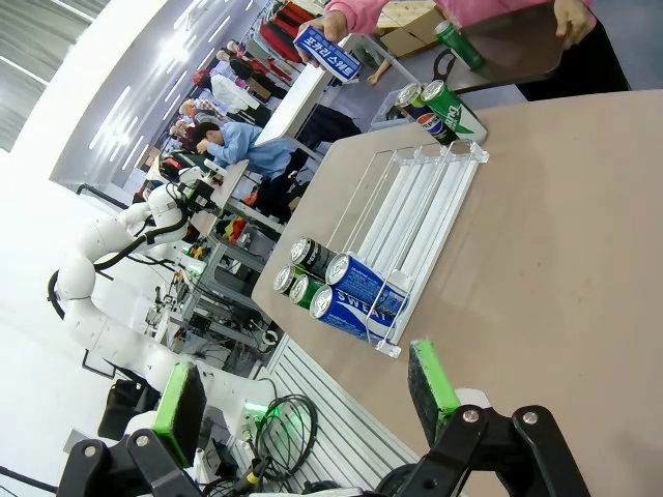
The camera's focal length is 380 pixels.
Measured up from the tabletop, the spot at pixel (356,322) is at 87 millimetres.
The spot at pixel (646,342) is 0 millimetres above the tabletop.
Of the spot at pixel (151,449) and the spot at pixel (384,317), the spot at pixel (384,317) is lower.
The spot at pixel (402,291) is 23 millimetres above the tabletop.
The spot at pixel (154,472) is 387 millimetres above the tabletop.
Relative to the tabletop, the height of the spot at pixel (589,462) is 0 millimetres.
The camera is 413 millimetres above the tabletop.
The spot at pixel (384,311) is 43 millimetres above the tabletop.
